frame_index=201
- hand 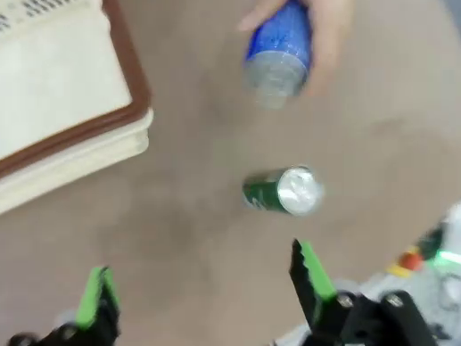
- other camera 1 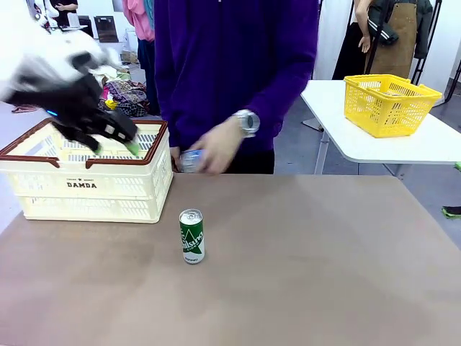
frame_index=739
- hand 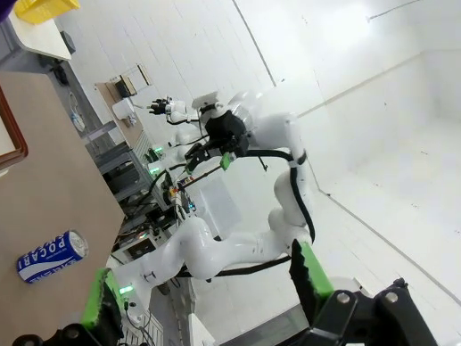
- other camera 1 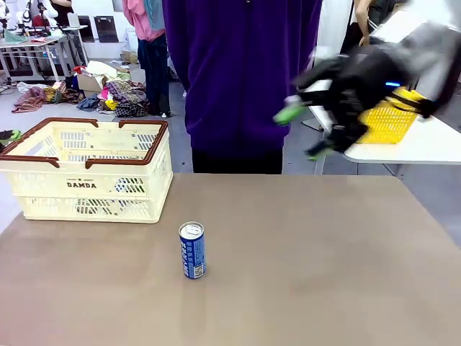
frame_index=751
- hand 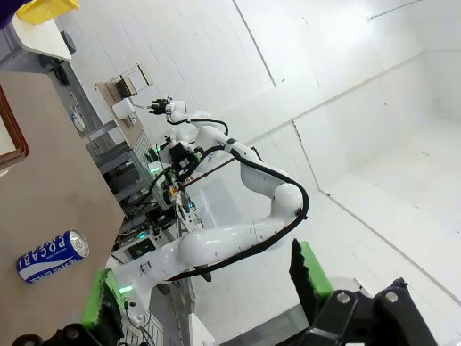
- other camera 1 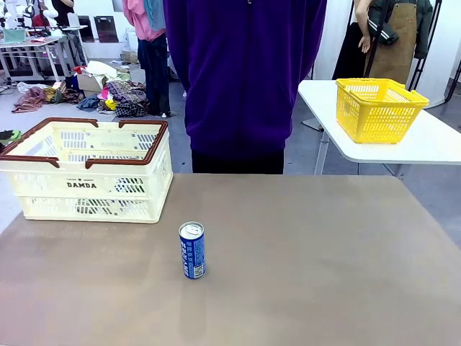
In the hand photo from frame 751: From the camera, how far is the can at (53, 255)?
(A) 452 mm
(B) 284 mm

(A)

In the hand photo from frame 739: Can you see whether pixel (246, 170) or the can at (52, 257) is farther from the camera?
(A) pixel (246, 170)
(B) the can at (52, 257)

(A)

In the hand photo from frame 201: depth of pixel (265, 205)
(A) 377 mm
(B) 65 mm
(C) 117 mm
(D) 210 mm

(A)

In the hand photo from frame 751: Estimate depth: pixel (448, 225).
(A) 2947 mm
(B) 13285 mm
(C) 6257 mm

(A)

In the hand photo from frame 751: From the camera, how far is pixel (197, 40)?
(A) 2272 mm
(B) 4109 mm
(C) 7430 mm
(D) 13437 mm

(B)

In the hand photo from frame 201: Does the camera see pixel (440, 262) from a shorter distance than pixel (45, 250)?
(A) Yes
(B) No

(B)

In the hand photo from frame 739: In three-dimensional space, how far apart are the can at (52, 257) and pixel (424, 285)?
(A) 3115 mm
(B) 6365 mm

(A)

